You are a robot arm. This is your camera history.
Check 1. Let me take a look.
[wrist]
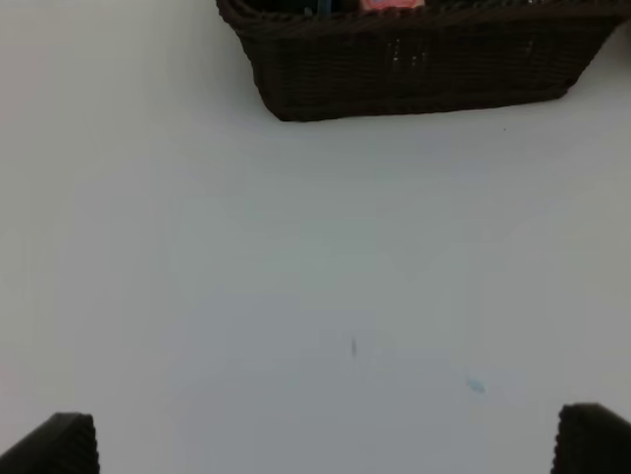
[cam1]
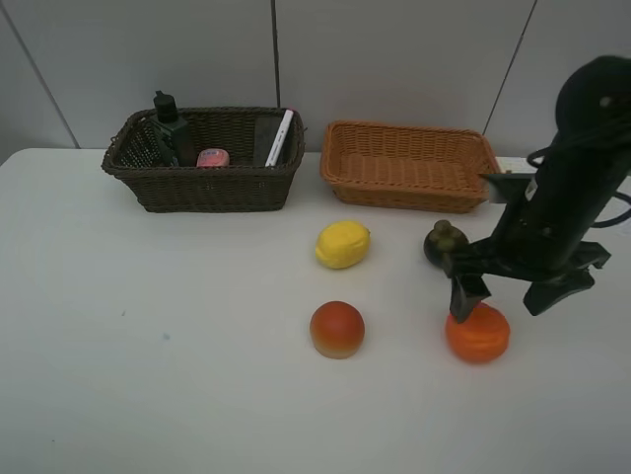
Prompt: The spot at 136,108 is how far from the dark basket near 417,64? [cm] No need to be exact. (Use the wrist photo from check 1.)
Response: About 15 cm.

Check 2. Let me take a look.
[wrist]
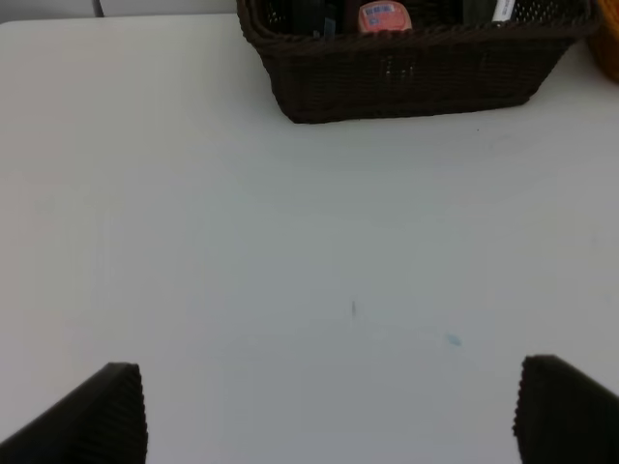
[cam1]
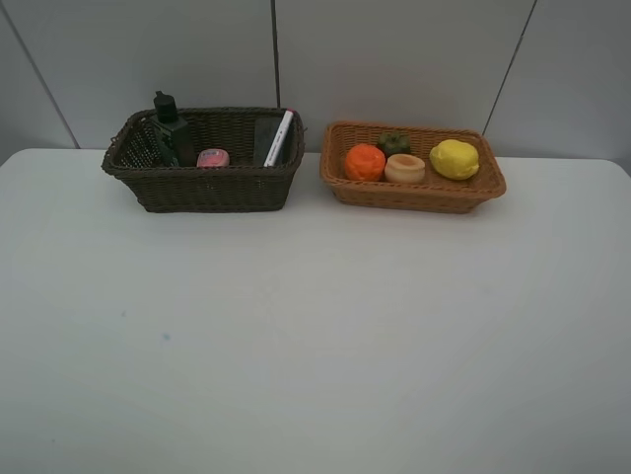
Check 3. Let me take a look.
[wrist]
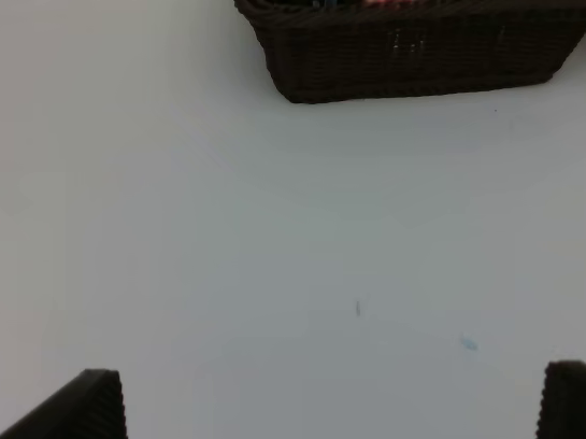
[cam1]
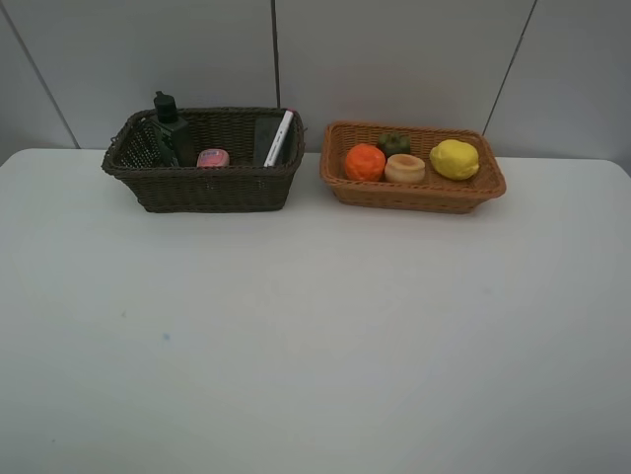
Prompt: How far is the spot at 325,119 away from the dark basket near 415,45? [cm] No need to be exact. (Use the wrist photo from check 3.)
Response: About 7 cm.

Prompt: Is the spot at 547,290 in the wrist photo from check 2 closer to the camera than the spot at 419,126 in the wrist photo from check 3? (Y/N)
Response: Y.

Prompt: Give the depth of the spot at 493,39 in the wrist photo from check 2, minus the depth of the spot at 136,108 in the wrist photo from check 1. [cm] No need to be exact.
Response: -6 cm.

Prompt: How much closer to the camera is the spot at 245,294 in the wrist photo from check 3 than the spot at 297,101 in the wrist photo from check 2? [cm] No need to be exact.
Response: 6 cm.

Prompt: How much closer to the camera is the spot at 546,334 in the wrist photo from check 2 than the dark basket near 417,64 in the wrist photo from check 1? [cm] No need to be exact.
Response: 6 cm.

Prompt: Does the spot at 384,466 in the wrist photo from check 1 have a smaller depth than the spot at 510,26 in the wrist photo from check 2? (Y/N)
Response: Y.

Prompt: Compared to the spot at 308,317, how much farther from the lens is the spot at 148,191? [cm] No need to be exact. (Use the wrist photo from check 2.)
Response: About 5 cm.

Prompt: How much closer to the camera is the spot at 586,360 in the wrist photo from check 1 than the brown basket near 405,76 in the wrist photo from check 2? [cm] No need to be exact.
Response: 5 cm.

